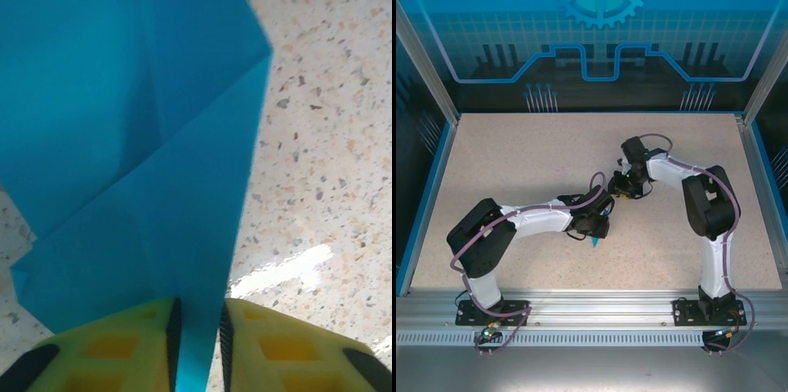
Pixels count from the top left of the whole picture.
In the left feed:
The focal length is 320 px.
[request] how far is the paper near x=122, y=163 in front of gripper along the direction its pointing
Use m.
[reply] 0.024 m
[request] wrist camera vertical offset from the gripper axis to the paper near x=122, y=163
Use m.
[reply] up 0.037 m
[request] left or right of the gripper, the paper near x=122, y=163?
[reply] left
